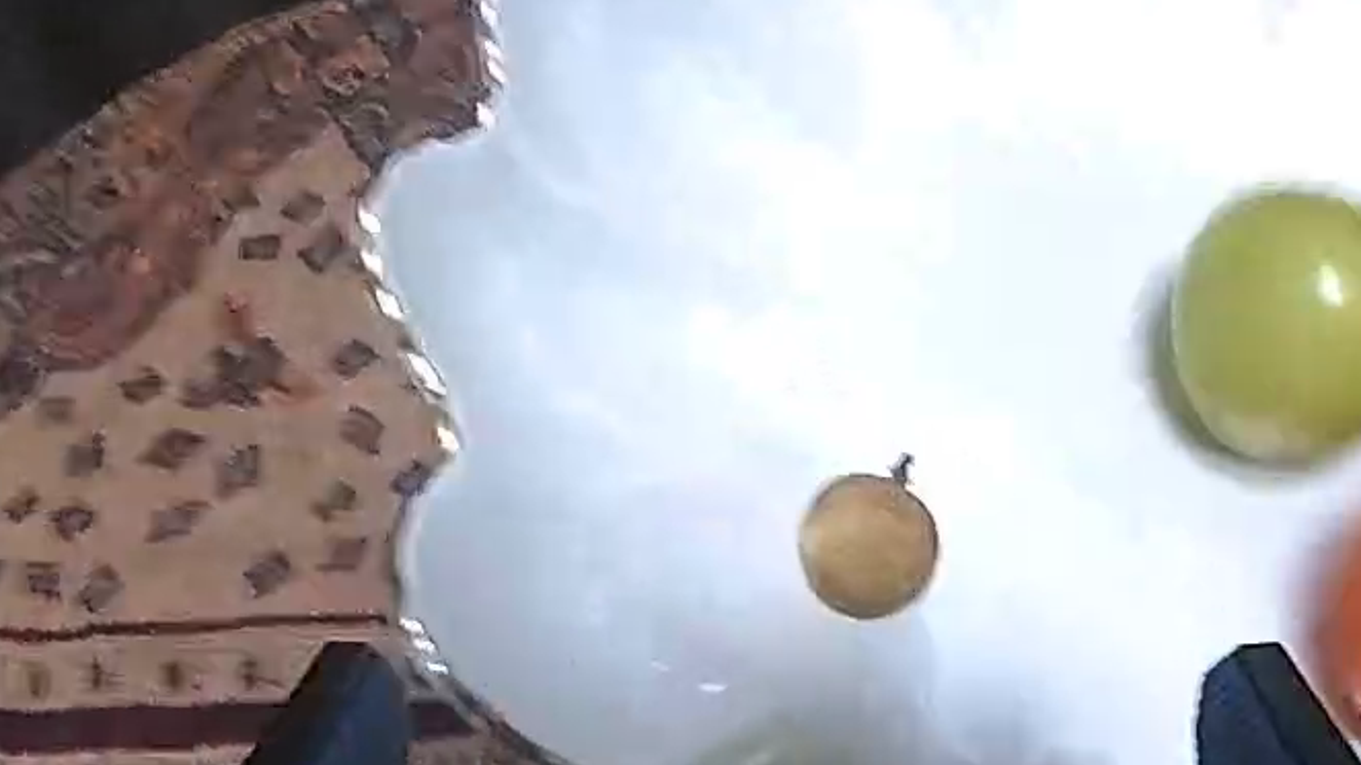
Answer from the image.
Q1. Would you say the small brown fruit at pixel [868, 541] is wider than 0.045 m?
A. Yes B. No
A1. B. No

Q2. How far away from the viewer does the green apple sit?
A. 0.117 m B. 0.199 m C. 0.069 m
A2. B. 0.199 m

